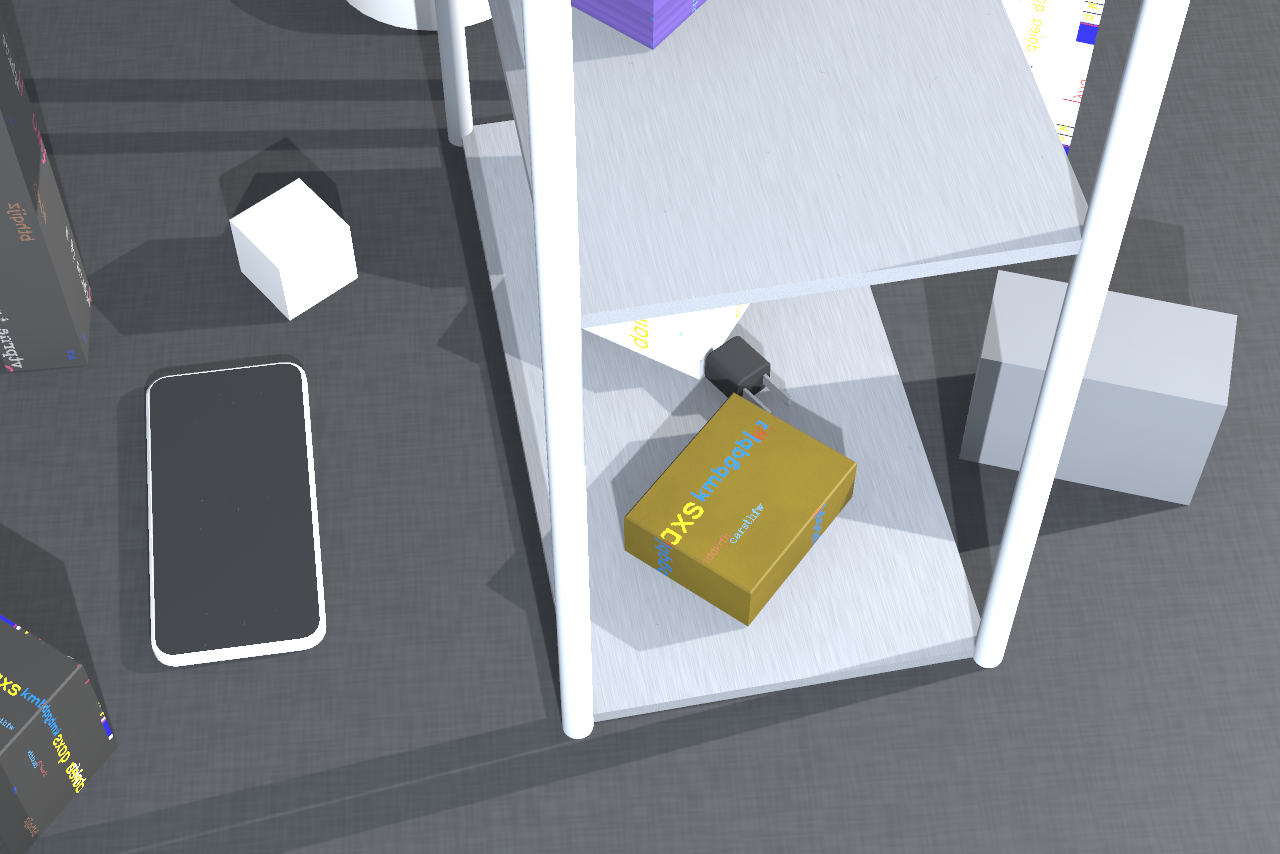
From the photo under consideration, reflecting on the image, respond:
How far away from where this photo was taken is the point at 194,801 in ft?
2.914

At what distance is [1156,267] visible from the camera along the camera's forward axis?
1059mm

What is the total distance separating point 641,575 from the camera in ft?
3.100

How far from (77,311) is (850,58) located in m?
0.430

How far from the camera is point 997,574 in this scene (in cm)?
87.1

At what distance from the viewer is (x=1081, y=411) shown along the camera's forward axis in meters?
0.941

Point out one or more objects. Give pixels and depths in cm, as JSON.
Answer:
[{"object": "block", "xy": [1124, 393], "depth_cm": 92.4}, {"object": "cube", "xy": [294, 248], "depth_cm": 101.0}]

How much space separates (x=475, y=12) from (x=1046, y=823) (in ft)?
1.748

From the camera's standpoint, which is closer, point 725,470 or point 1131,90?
point 1131,90

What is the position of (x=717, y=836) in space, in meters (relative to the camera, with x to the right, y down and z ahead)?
(0.032, 0.169, 0.880)

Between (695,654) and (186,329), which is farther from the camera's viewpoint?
(186,329)

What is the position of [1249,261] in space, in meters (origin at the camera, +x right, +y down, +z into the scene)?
(0.303, -0.082, 1.061)

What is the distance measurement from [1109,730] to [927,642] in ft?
0.279

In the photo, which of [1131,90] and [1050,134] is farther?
[1050,134]

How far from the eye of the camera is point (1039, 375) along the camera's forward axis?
0.928 metres

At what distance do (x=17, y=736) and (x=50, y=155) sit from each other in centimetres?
38.3

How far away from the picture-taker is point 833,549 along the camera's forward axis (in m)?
0.953

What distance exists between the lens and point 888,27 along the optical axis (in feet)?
2.500
